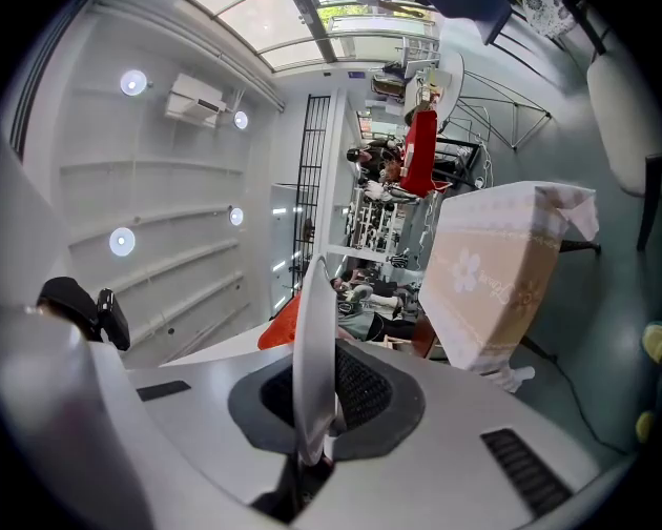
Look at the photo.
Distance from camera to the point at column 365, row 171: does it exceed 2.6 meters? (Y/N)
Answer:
N
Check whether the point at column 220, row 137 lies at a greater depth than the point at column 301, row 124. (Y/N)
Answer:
N
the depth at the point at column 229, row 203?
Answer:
4.74 meters
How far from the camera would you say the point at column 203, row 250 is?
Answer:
4.24 meters
